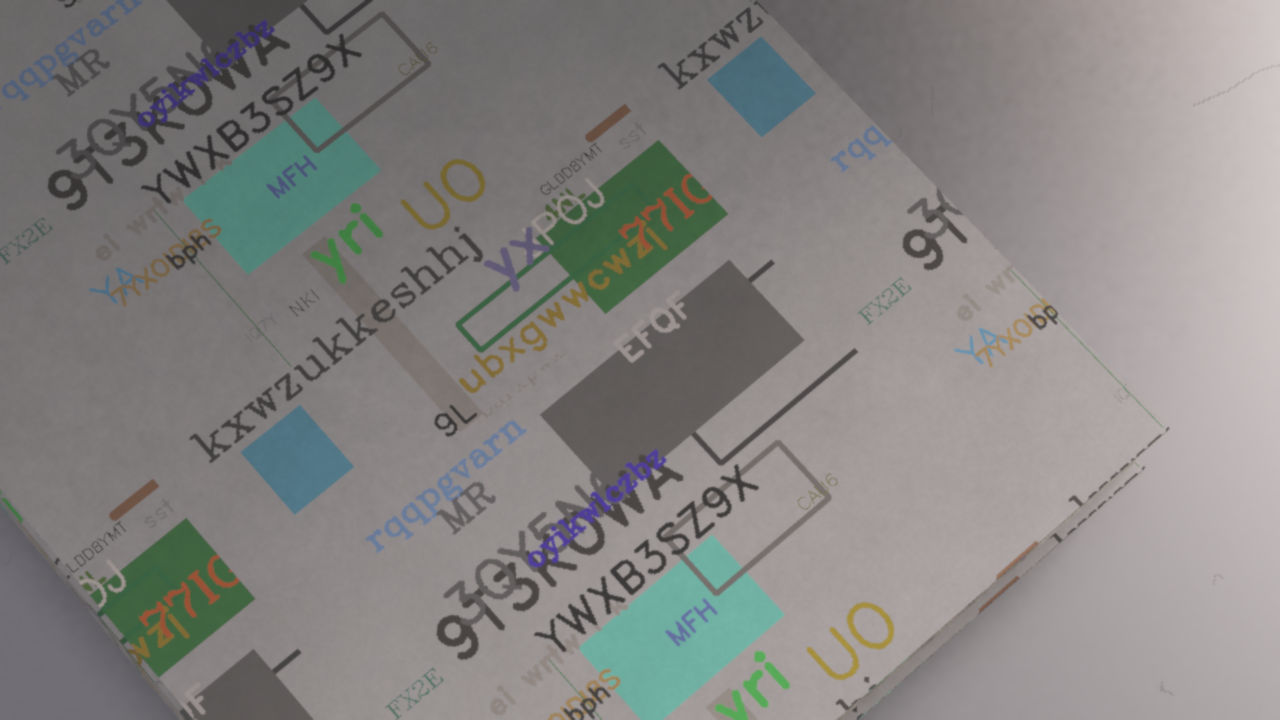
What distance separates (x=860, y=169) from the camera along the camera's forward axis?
1.851ft

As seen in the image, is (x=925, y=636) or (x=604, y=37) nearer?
(x=925, y=636)

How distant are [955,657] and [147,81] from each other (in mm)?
187

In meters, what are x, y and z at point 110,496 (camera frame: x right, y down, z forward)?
(-0.096, 0.025, 0.541)

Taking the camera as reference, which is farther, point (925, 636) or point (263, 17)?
point (263, 17)

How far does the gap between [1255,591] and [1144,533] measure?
0.92 inches

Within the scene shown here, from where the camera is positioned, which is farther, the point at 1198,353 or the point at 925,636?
the point at 1198,353

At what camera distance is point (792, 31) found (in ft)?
1.973

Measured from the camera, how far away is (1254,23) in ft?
1.981

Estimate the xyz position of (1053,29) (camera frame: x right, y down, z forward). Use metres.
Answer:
(0.083, -0.066, 0.603)

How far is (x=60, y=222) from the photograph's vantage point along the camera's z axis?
0.558m

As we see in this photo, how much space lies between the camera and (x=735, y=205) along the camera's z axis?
22.10 inches

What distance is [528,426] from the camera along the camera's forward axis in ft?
1.793

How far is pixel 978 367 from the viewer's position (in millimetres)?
552

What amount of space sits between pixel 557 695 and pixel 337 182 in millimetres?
106

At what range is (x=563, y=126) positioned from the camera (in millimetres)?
566

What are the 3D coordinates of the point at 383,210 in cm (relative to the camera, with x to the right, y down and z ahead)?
(-4.8, -2.8, 56.0)

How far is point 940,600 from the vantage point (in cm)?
53.8

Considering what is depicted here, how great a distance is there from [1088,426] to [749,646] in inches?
2.96

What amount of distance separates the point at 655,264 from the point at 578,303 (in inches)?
0.64
